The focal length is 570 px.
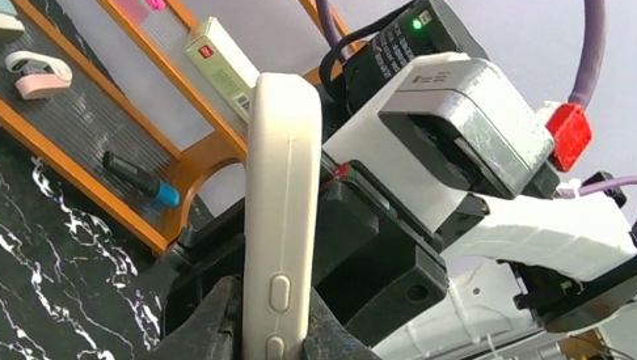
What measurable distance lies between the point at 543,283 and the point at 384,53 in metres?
0.329

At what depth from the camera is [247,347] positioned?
10.0 cm

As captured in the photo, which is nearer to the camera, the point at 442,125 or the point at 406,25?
the point at 442,125

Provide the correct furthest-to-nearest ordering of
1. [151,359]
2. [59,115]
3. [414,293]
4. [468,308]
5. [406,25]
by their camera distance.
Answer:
[59,115] → [468,308] → [406,25] → [414,293] → [151,359]

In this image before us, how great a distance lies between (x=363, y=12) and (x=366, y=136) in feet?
1.728

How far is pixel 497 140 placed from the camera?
0.576 feet

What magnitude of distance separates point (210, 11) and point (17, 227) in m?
0.392

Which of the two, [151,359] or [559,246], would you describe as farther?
[559,246]

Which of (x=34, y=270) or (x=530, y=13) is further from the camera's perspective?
(x=530, y=13)

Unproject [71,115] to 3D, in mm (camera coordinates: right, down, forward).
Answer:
(-269, -70, 602)

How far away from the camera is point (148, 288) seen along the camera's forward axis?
1.952 feet

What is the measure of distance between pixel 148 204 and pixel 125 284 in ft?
0.358

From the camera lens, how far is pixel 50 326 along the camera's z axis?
17.92 inches

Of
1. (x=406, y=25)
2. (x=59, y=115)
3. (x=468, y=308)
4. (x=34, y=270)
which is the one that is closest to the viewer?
(x=406, y=25)

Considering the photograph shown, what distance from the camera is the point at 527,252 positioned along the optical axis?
0.425 meters

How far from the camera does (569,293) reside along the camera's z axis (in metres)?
0.489

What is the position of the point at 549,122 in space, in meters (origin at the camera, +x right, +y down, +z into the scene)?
(0.078, -0.019, 0.199)

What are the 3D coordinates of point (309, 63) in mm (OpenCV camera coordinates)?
(-13, -152, 760)

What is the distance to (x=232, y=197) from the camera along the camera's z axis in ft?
2.778

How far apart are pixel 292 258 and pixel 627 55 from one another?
2.423ft

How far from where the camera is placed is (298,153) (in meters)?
0.099

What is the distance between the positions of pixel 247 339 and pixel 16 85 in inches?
20.57

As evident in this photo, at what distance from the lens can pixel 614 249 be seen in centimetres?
44.1
